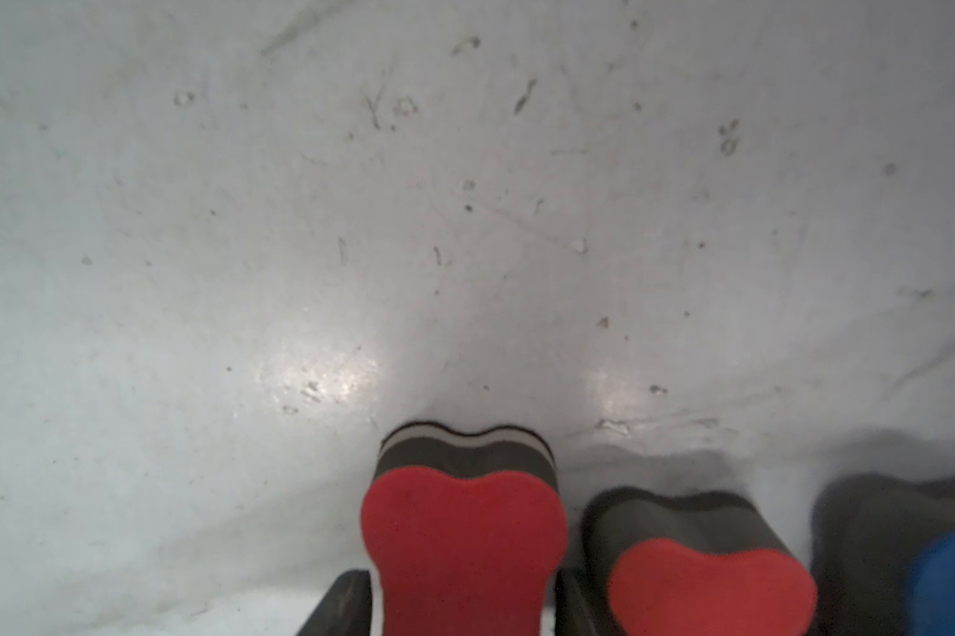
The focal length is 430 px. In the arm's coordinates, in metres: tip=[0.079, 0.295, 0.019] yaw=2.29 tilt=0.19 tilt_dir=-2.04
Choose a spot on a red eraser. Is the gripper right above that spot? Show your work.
Red eraser: at (463, 603)
Where the gripper would land: (464, 594)
Error right in the picture ≈ 0.000 m
Error up in the picture ≈ 0.011 m (as if seen from straight overhead; perspective puts the point's pixel below the landing spot)
Picture right, in the arm's axes = (cos(yaw), sin(yaw)) = (cos(2.29), sin(2.29)) = (-0.659, 0.752)
Picture up, in the arm's axes = (-sin(yaw), cos(yaw)) = (-0.752, -0.659)
Move = error right · picture right + error up · picture up = 0.000 · (-0.659, 0.752) + 0.011 · (-0.752, -0.659) = (-0.008, -0.007) m
Goal = tip + move = (0.079, 0.295) + (-0.008, -0.007) = (0.071, 0.288) m
Distance to move = √((-0.008)² + (-0.007)²) = 0.011 m
Lined up (within 0.02 m)? 0.011 < 0.02, so yes
